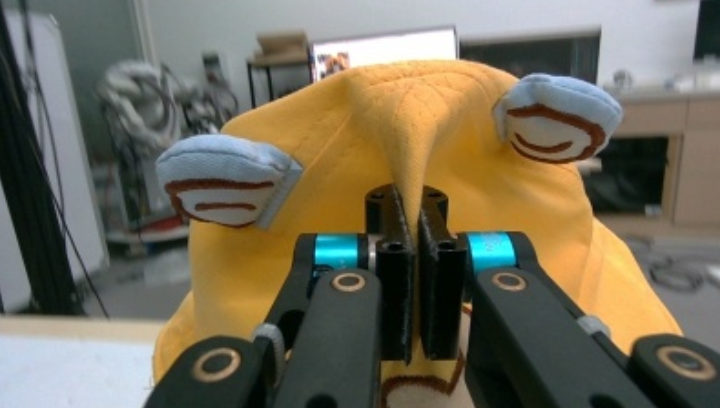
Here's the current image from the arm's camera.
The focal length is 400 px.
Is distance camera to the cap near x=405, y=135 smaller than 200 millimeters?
yes

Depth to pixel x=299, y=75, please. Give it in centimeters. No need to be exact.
322

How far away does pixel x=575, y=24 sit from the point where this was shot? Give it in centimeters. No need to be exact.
256

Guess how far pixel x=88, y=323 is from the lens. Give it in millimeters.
529

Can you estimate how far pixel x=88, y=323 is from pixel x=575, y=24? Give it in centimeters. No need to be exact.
301

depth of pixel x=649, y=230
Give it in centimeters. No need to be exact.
234

